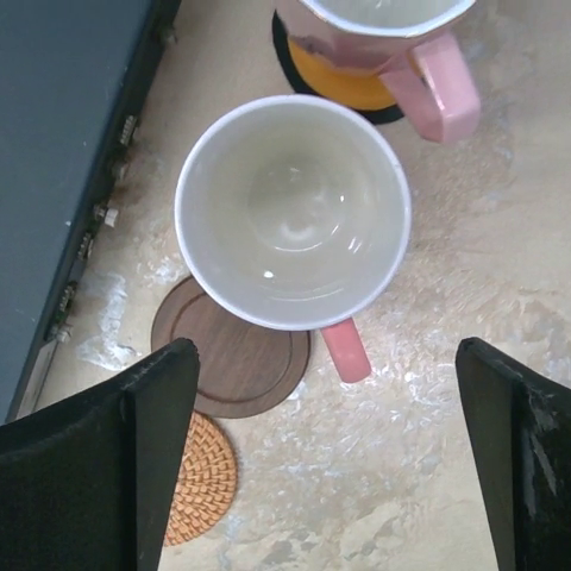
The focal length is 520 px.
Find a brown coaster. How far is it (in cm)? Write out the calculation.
Position in the image: (255, 357)
Endpoints: (154, 324), (291, 390)
Size in the image = √((291 - 154)² + (390 - 324)²) = 152 px
Actual size ≈ 8.7 cm
Distance from the camera = focal length · actual size / size in the image = 520 · 8.7 / 152 = 29.8 cm
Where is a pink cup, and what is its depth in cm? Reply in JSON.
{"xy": [293, 196], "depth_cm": 27.6}
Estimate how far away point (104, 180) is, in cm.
25.1
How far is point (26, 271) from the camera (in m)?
0.241
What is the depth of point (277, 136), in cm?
21.2
